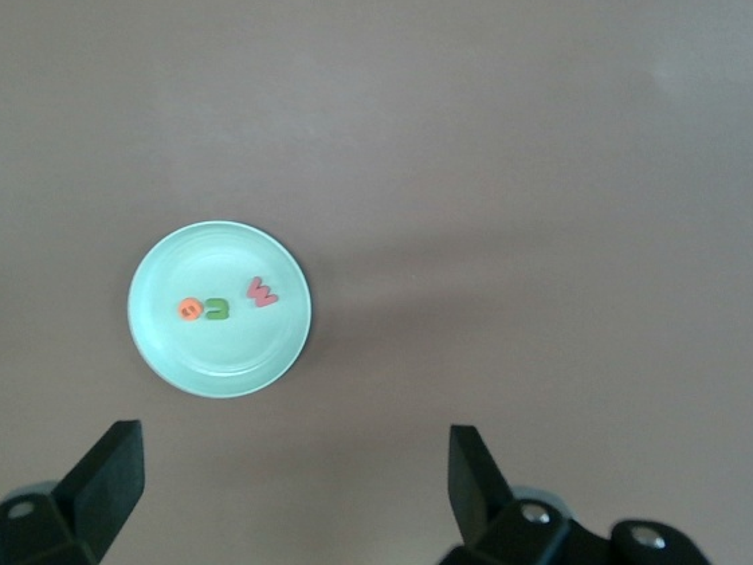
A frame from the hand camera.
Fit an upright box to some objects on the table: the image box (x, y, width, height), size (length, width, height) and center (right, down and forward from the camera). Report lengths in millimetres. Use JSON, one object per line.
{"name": "turquoise plate", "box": [128, 221, 183, 176], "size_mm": [194, 190, 20], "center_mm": [-172, 31, 570]}

